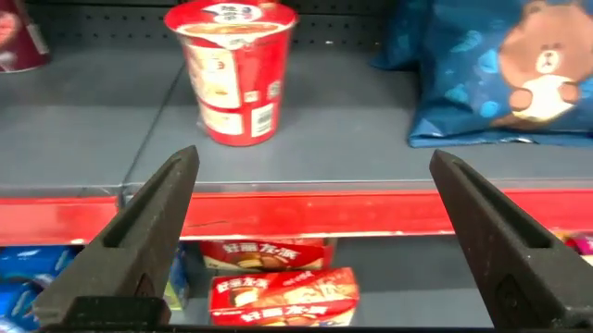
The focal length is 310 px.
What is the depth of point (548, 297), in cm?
6.5
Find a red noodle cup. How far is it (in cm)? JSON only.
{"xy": [233, 33], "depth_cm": 20.6}
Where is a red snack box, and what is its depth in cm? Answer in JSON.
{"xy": [308, 297], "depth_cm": 47.6}
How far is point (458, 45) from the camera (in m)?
0.27
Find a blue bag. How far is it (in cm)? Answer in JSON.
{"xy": [507, 60], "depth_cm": 25.4}
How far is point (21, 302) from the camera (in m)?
0.43
